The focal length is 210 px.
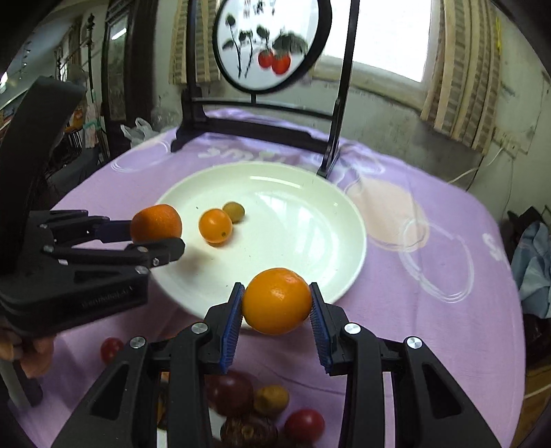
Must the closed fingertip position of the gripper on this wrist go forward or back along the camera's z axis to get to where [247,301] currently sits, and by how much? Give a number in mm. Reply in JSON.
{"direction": "back", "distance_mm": 26}

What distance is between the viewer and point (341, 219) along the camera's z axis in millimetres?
260

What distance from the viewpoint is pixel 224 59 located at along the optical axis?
33.7cm

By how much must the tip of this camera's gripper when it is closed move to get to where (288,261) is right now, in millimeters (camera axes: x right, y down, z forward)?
(12, -8, 100)

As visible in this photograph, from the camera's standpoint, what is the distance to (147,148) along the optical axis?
1.355 feet

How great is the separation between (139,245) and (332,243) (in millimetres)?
201

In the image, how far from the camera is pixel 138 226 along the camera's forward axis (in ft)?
0.460

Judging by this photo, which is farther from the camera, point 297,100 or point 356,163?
point 297,100

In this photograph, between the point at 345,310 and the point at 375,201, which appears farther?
the point at 375,201

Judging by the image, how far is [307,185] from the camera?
0.306 metres

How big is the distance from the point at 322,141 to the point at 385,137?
0.670 metres

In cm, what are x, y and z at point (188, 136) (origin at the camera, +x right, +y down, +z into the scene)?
(-21.2, -24.0, 44.4)

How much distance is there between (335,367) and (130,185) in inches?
16.10

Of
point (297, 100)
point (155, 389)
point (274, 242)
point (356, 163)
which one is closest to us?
point (155, 389)

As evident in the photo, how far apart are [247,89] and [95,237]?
376 mm

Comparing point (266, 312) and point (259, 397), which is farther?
point (259, 397)

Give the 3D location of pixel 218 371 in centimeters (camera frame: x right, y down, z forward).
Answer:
(-2.0, 4.8, 6.1)

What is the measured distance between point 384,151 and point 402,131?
13.9cm

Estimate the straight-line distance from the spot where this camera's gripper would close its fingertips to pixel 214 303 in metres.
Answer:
0.085

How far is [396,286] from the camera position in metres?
0.212

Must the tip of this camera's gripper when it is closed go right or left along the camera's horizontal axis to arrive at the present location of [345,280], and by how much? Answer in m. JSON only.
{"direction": "right", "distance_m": 0.063}

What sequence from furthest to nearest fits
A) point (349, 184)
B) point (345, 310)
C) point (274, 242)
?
point (349, 184) → point (274, 242) → point (345, 310)

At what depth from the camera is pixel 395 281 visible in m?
0.217

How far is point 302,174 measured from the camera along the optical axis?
31.1 centimetres

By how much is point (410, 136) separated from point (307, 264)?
2.961ft

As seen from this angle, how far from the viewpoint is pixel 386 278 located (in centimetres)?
22.0

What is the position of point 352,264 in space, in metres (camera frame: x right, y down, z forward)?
(0.076, 0.030, 0.202)
